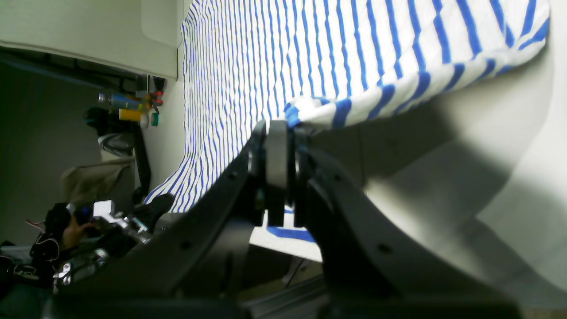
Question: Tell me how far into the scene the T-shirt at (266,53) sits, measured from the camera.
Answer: 39.4 centimetres.

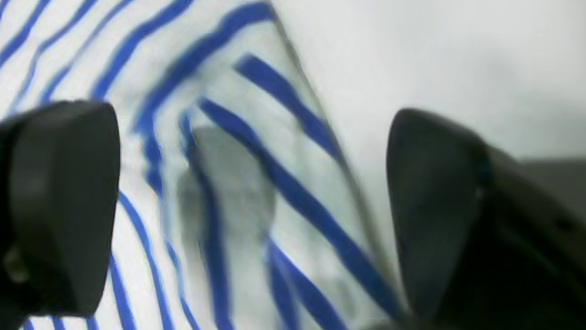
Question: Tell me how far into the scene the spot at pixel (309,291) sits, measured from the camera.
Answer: 15.5 centimetres.

